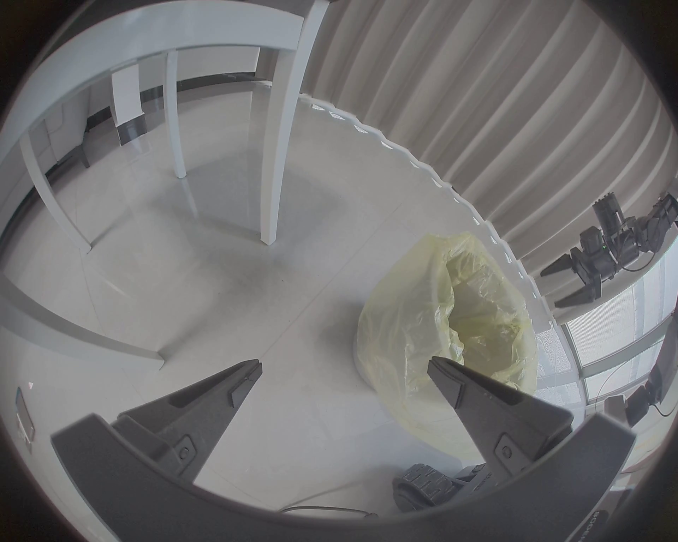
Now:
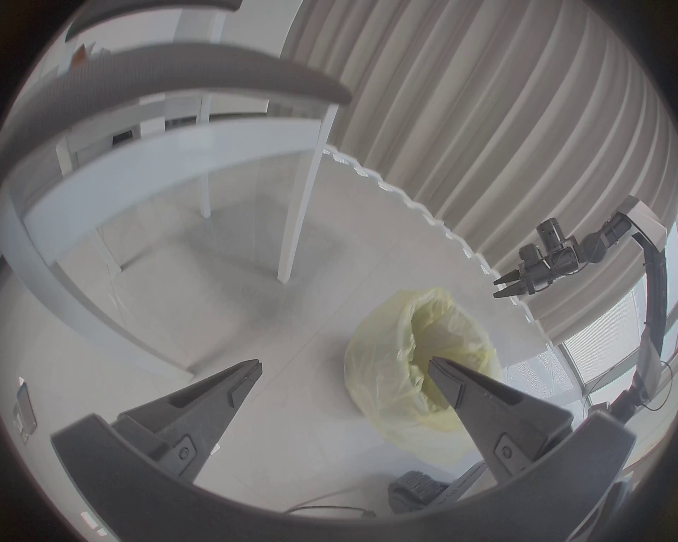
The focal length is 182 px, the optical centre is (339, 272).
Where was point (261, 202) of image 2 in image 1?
[246, 158]
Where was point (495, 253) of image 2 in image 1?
[506, 223]
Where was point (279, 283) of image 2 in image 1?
[263, 245]
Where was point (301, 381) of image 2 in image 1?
[294, 364]
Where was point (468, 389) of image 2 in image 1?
on the gripper
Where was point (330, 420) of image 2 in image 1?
[330, 409]
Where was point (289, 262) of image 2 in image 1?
[273, 215]
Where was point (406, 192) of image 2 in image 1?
[411, 151]
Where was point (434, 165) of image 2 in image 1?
[442, 122]
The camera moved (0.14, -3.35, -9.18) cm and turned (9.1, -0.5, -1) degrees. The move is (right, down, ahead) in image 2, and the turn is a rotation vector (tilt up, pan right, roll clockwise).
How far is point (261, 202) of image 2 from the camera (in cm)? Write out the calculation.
Match in image 1: (246, 158)
Lens distortion: too large to triangulate
Estimated depth ≈ 68.9 cm
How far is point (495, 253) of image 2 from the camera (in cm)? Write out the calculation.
Match in image 1: (506, 223)
Lens distortion: too large to triangulate
Estimated depth ≈ 101.7 cm
